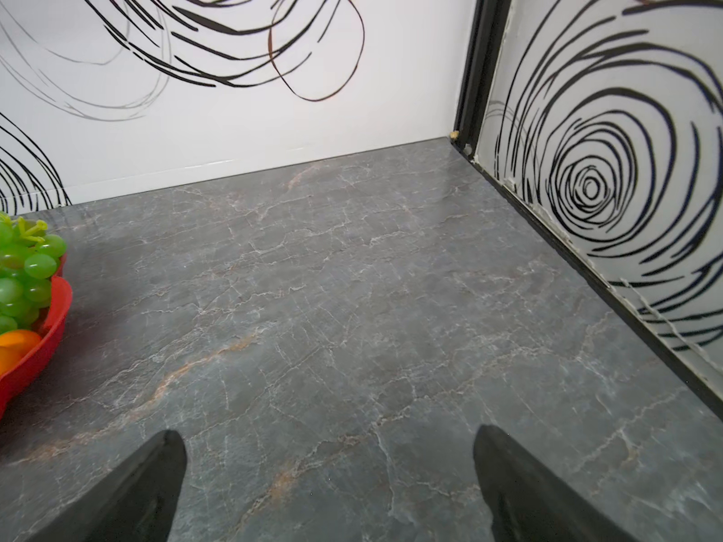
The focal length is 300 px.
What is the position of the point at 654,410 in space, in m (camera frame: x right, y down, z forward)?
(0.171, 0.077, 0.200)

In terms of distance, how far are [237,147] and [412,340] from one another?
1.215 feet

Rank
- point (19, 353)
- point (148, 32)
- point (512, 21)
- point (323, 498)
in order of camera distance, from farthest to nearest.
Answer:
1. point (512, 21)
2. point (148, 32)
3. point (19, 353)
4. point (323, 498)

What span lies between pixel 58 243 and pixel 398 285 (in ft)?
0.93

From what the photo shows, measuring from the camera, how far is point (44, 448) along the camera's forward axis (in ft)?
0.59

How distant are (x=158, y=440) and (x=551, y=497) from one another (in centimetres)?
9.9

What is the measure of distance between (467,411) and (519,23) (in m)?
0.41

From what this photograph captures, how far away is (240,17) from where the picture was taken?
347mm

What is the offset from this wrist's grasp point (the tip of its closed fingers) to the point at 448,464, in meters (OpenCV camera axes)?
(0.059, 0.052, 0.085)

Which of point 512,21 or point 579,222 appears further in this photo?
point 512,21

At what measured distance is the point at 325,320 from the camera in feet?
0.81

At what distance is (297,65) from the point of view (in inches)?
15.35

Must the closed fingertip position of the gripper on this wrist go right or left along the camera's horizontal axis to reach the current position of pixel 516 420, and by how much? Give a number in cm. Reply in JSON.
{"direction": "right", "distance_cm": 10.2}

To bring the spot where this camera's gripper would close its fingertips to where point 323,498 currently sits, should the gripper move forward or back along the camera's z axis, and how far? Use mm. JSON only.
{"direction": "forward", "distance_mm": 73}

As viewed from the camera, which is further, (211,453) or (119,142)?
(119,142)

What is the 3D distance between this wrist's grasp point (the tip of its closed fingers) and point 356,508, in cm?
9.9

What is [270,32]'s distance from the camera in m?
0.36

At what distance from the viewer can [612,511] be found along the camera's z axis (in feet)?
0.55

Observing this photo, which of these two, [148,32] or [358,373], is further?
[148,32]

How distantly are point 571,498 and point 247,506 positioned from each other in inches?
6.45

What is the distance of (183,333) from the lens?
0.24 metres

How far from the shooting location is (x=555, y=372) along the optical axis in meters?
0.22

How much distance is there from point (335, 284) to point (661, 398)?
0.22 meters

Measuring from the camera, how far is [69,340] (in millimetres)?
236

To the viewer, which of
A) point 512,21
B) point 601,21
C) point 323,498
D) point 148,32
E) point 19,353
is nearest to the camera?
point 323,498

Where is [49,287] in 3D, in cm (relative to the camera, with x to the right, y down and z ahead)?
(-25.3, 1.2, 22.0)

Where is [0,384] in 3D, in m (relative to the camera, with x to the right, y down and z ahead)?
(-0.220, 0.065, 0.162)
